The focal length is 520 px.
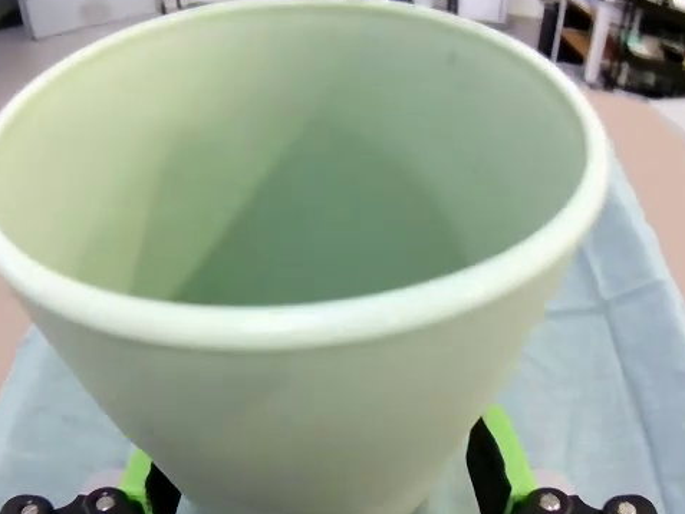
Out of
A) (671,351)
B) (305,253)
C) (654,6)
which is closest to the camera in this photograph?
(305,253)

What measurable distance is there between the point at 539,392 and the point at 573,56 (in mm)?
2967

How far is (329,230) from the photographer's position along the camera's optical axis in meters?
0.124

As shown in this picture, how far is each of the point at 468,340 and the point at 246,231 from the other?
80 mm

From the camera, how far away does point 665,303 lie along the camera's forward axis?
0.222 metres

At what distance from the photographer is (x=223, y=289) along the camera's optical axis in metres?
0.124

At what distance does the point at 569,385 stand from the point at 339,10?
17.6cm

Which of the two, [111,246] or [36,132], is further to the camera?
[111,246]

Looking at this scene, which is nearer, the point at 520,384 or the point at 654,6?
the point at 520,384

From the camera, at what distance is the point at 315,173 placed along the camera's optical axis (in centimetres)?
11.6

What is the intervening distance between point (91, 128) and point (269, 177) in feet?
0.143

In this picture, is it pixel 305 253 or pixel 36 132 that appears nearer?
pixel 36 132

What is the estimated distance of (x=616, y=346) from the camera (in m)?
0.213

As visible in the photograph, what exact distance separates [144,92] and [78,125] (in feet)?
0.052

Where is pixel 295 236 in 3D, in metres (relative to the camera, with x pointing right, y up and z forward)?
(-0.011, 0.005, 0.125)

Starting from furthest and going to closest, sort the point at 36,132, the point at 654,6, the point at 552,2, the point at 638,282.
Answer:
the point at 552,2
the point at 654,6
the point at 638,282
the point at 36,132

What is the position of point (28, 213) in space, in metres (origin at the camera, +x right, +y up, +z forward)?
(-0.047, 0.007, 0.068)

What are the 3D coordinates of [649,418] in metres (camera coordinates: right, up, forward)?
(0.129, -0.066, 0.184)

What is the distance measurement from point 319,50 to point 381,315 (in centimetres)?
7.3

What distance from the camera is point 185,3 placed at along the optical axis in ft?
11.300

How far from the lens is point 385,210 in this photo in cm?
11.8

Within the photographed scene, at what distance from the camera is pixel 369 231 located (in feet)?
0.401

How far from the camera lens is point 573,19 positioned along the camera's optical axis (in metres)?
2.584
